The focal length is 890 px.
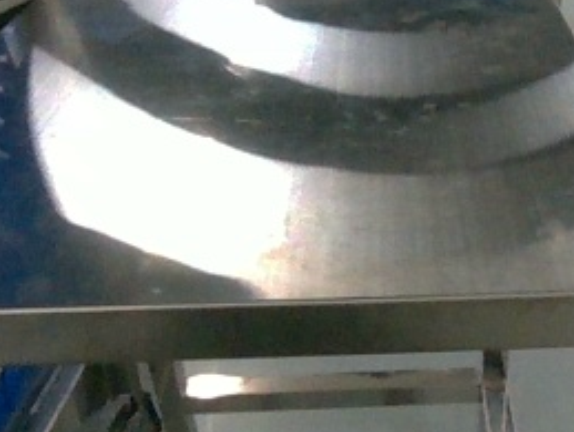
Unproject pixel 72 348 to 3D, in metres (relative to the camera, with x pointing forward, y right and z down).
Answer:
(0.498, -0.112, 0.071)

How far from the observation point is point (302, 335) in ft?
1.586

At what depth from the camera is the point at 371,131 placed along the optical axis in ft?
2.167

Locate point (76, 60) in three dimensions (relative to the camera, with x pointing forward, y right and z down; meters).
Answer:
(0.827, -0.183, -0.138)

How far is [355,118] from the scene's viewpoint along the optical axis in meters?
0.683

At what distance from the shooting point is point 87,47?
0.855 meters

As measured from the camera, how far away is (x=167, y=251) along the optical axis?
0.535 metres

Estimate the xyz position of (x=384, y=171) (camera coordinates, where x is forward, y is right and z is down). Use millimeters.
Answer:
(600, 66, -30)

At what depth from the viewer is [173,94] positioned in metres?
0.747

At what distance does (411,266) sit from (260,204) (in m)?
0.121

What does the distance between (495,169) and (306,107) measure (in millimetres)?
179

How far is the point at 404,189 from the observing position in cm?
57.8

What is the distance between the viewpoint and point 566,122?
0.645 m

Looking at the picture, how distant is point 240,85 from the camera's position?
75.9 centimetres
